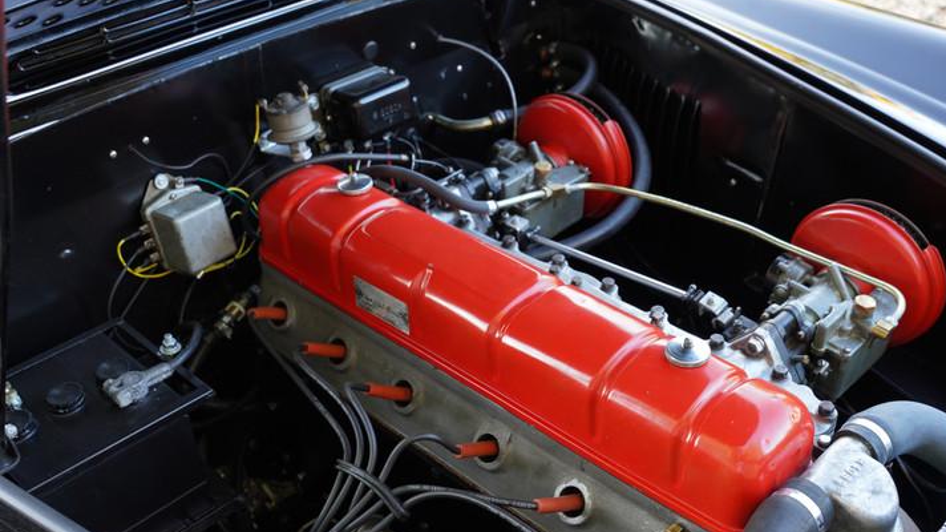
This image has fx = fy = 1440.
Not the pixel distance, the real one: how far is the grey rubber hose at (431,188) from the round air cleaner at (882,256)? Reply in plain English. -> Straight line: 0.50 m.
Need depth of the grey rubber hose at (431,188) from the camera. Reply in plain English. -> Roughly 1.58 m from the viewpoint.
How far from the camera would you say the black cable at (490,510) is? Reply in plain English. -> Approximately 1.38 m.
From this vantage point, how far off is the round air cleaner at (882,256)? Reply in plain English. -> It's 1.57 m away.
